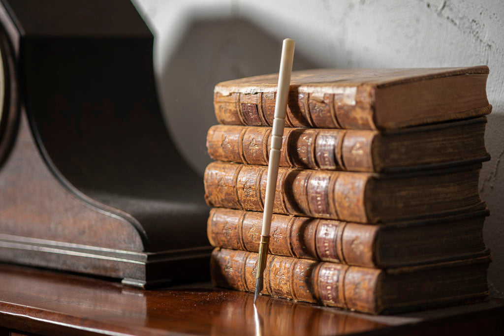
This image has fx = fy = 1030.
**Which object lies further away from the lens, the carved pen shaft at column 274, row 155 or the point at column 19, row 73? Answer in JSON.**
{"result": "point at column 19, row 73"}

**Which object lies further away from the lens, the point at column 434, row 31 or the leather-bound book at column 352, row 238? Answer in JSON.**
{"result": "point at column 434, row 31"}

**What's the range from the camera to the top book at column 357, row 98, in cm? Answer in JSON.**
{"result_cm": 68.6}

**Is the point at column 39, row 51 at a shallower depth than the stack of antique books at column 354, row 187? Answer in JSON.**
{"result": false}

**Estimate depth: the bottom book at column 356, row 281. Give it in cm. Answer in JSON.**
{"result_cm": 70.0}

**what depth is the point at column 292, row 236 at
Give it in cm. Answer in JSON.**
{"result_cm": 74.1}

